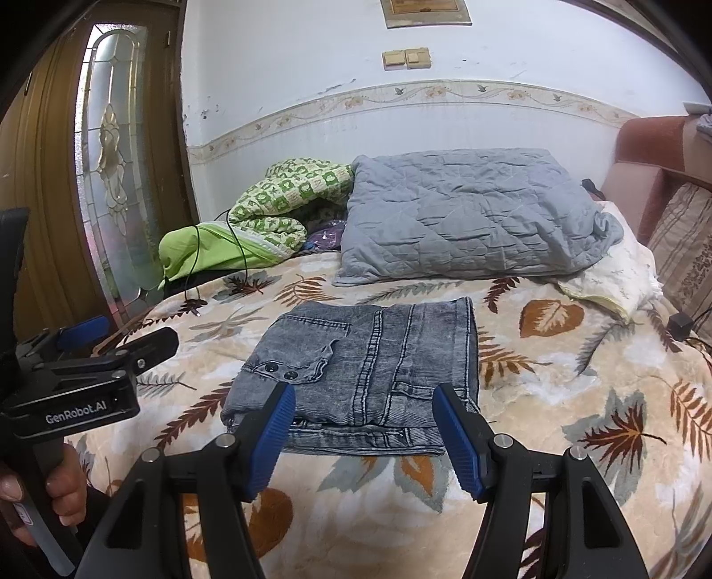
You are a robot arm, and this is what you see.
<question>Which sits closer to the camera, the grey pillow at (476, 214) or the spot at (358, 147), in this frame?</question>
<answer>the grey pillow at (476, 214)</answer>
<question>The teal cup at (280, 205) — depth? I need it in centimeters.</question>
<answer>I don't see the teal cup anywhere in the frame.</answer>
<question>What distance is the leaf-print bed at (556, 392) from the camera at? I need it in centimeters.</question>
<answer>23.9cm</answer>
<question>Tell me the distance from the viewpoint to the spot at (472, 351). I need it in centimeters.</question>
<answer>26.2cm</answer>
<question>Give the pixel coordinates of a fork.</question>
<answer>There isn't a fork in this view.</answer>
<question>depth from camera for the spot at (323, 475)
I need it in centimeters.</question>
<answer>20.1cm</answer>
